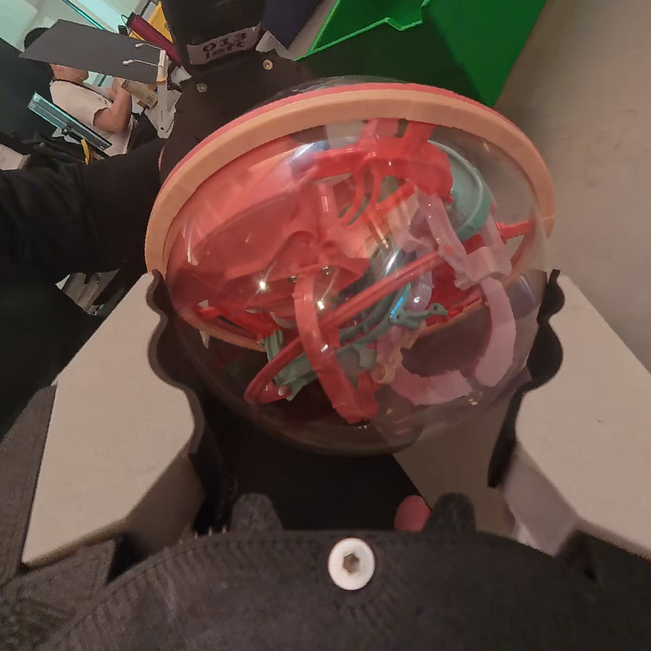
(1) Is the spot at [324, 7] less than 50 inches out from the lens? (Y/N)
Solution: Y
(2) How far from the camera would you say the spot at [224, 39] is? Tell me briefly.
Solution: Around 7.4 inches.
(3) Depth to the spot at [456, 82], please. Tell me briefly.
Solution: Close to 10.5 inches.
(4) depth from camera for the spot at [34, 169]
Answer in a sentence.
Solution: That's 16.4 inches.
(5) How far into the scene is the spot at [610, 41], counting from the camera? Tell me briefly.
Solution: About 8.9 inches.
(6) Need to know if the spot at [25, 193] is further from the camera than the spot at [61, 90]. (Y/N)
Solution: N
